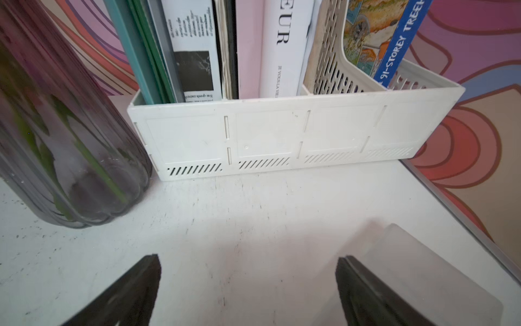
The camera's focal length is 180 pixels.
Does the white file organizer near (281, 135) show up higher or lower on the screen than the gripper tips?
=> Higher
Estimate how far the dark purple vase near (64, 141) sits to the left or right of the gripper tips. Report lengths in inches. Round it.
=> 6in to the left
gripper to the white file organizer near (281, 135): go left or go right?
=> Right
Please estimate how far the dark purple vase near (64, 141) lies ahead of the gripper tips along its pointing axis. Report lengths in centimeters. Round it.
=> 6cm
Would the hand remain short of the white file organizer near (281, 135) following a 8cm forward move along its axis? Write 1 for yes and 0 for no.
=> 1
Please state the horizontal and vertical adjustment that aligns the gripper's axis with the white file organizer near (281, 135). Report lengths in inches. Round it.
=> 1in to the right, 1in up
